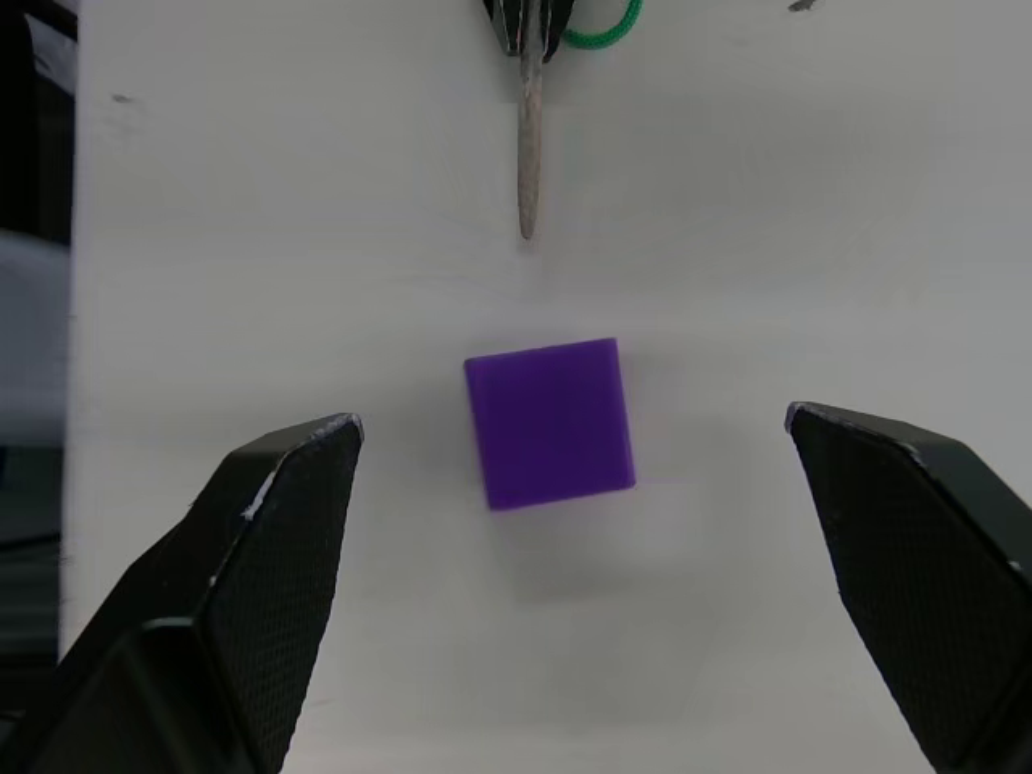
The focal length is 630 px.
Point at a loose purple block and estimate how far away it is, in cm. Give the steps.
Position in the image: (549, 421)
Edge pixels: (539, 349), (561, 501)
Span in the image = sqrt((561 - 539)^2 + (501 - 349)^2) = 154 px
Actual span ≈ 2.9 cm
Distance from the camera = focal length * actual span / span in the image = 630 * 2.9 / 154 = 11.9 cm
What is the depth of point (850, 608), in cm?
8.6
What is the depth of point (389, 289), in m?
0.14
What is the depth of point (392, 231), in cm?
13.7
